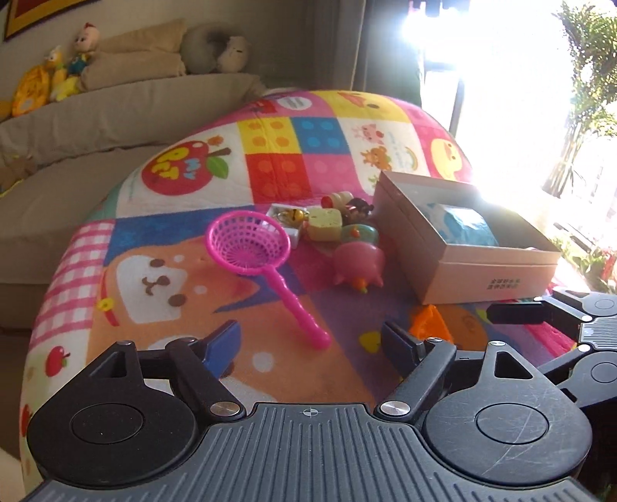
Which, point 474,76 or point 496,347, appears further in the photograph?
point 474,76

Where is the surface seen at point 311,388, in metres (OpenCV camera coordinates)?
(0.002, 0.092, 0.183)

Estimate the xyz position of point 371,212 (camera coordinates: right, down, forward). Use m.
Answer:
(0.090, -0.061, 0.406)

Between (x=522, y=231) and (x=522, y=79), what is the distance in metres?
2.32

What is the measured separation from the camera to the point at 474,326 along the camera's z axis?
0.792ft

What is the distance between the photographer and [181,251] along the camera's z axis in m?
0.30

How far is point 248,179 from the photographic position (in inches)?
16.51

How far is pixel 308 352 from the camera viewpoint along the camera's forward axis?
8.24 inches

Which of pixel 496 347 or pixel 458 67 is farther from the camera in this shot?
pixel 458 67

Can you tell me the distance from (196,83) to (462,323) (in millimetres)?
1175

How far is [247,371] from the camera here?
188mm

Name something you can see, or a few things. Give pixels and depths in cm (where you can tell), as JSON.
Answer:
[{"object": "gold bell", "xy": [287, 216], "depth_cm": 35.3}, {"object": "pale yellow block toy", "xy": [325, 224], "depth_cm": 32.1}, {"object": "pink rounded pig-like toy", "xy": [359, 266], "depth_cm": 26.2}, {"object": "teal toy", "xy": [361, 233], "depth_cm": 28.4}, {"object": "long handle", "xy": [262, 258]}]

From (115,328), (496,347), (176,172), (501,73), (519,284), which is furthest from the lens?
(501,73)

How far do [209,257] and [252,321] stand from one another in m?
0.10

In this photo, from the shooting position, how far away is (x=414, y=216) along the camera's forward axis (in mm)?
284

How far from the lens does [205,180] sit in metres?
0.39

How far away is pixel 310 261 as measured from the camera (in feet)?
1.01

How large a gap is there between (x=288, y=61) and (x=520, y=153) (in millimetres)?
1877
